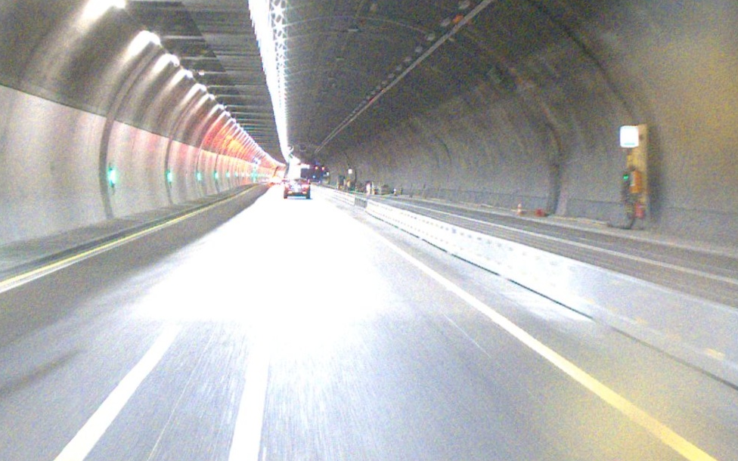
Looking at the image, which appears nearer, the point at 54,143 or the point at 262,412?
the point at 262,412

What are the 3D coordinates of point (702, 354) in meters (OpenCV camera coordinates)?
(2.71, 0.96, 10.07)

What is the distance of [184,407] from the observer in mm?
8105

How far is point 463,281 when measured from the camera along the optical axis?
18.2m

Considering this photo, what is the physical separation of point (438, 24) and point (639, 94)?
47.9ft

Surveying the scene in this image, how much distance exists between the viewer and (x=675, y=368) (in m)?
10.1

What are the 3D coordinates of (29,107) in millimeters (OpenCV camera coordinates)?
(-7348, -2532, 26065)

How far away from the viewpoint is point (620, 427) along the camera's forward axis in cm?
774

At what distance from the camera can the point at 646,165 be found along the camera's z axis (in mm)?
36217

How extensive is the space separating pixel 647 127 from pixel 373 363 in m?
27.5

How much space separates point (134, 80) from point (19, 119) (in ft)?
42.8

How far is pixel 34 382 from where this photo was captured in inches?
355

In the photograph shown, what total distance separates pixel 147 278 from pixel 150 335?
650 cm

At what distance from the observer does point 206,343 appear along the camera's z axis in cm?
1120

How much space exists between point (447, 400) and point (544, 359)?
7.50 feet

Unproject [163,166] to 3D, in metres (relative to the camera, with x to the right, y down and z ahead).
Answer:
(-9.44, -2.81, 55.72)

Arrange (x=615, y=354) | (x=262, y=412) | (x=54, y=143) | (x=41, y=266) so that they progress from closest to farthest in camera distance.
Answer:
(x=262, y=412)
(x=615, y=354)
(x=41, y=266)
(x=54, y=143)

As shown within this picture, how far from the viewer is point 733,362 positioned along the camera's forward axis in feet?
31.2

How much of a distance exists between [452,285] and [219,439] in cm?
1056

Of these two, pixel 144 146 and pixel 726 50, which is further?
pixel 144 146

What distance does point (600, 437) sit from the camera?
24.4ft

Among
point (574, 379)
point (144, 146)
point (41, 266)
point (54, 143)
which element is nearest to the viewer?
point (574, 379)

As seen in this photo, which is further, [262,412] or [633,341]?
[633,341]
